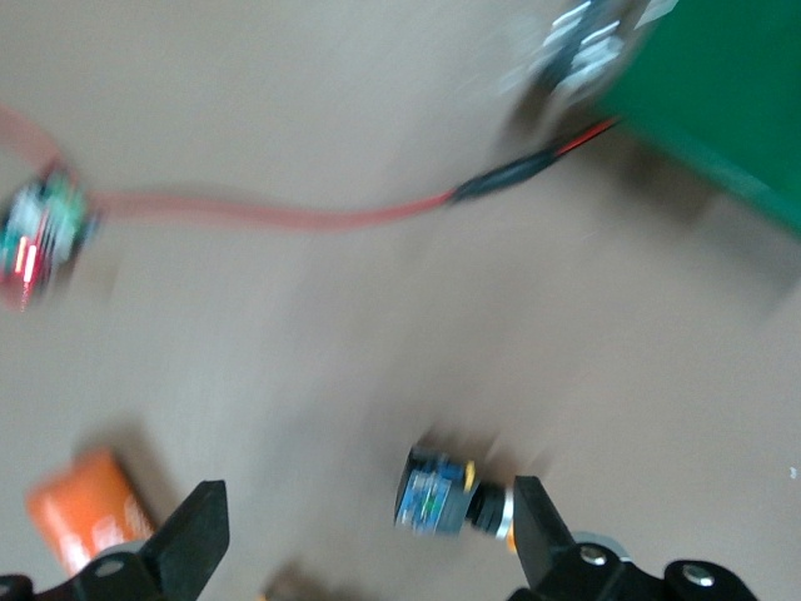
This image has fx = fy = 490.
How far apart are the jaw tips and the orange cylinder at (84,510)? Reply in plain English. Approximately 20.1 cm.
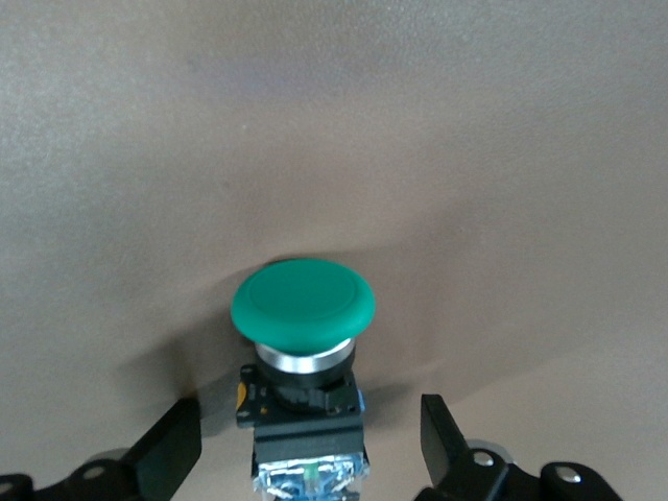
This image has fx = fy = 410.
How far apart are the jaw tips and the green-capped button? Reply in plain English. Approximately 7.6 cm.
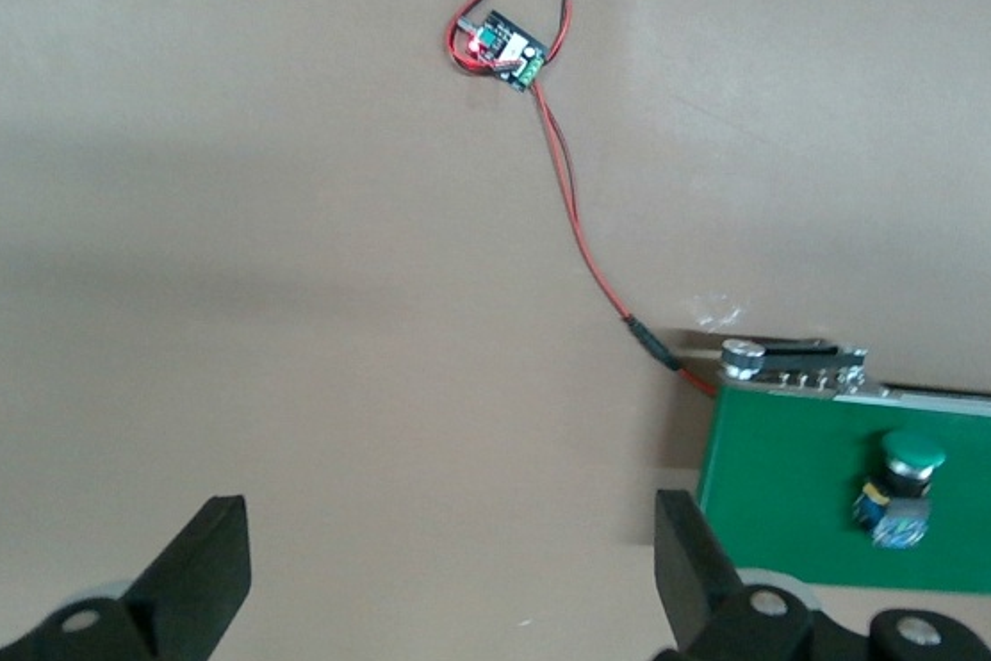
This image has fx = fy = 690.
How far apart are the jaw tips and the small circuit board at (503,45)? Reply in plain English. Approximately 37.1 cm.
